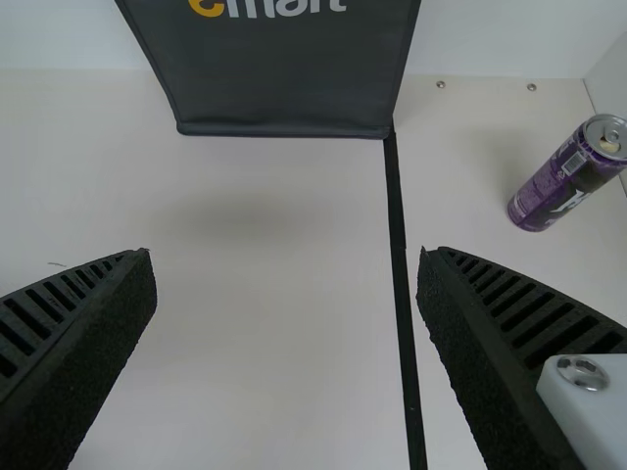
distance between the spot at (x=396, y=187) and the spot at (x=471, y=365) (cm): 44.4
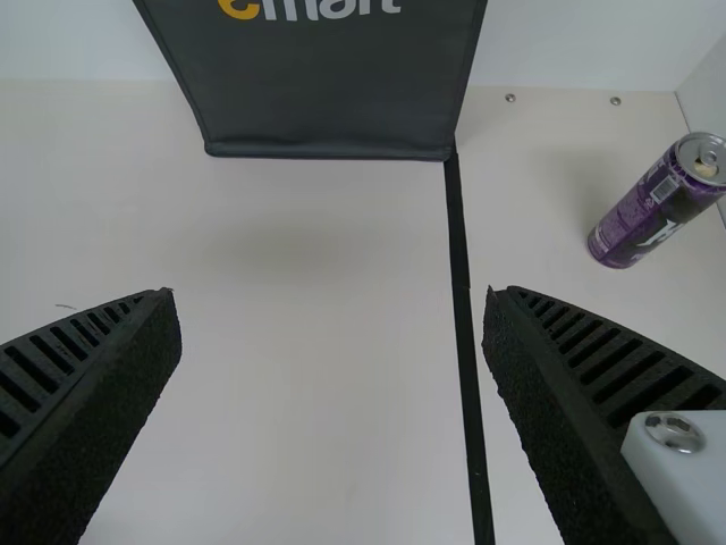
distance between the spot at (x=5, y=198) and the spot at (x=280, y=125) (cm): 33.2
